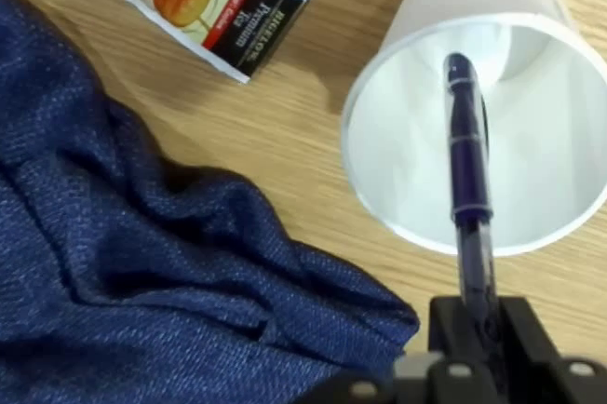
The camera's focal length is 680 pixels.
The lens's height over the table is 284 mm.
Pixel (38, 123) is 20 mm above the table.
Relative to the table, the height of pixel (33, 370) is 79 mm.
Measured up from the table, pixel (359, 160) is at 99 mm.
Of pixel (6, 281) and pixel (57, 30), pixel (6, 281) is higher.
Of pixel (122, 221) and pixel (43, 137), pixel (43, 137) is lower.
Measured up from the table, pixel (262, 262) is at 19 mm.
